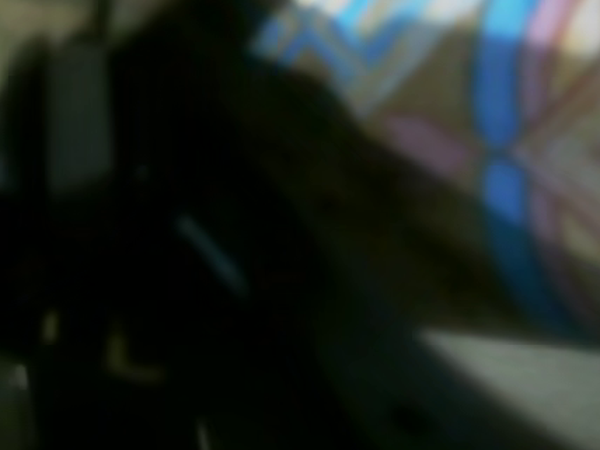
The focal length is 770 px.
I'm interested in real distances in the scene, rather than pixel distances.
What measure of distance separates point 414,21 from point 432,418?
0.173 feet

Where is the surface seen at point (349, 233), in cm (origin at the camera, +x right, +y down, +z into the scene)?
(0.6, 0.1, 10.9)

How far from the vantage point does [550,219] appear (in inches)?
4.02

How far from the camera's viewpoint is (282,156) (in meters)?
0.103

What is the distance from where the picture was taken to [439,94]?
101mm

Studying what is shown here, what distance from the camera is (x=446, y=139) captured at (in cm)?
10.3

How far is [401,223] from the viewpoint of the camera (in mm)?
109

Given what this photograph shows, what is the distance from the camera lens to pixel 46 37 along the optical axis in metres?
0.104

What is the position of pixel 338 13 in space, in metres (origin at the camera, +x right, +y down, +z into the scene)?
(0.005, -0.027, 0.101)

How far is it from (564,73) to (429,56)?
0.57 inches

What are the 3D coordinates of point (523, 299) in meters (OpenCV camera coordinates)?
(0.026, 0.009, 0.107)

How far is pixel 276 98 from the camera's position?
0.328ft

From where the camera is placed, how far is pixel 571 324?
10.6 centimetres

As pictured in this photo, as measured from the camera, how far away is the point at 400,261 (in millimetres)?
111
